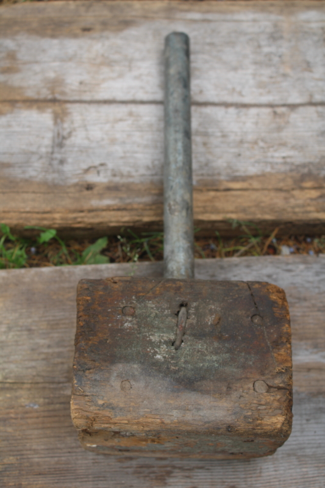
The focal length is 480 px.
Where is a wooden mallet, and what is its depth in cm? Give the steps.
Location: (181, 338)
Endpoints: (172, 33), (187, 457)
Span in pixels = sqrt((187 - 172)^2 + (457 - 33)^2) = 424 px
Actual span ≈ 37.1 cm
Depth = focal length * actual span / span in pixels = 480 * 37.1 / 424 = 42.0 cm
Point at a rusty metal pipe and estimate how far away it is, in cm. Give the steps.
Location: (178, 158)
Endpoints: (176, 32), (180, 277)
Span in pixels = sqrt((180 - 176)^2 + (277 - 32)^2) = 245 px
Actual span ≈ 26.3 cm
Depth = focal length * actual span / span in pixels = 480 * 26.3 / 245 = 51.5 cm
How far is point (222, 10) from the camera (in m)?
0.64
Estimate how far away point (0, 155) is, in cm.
58.2
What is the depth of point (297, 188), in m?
0.58
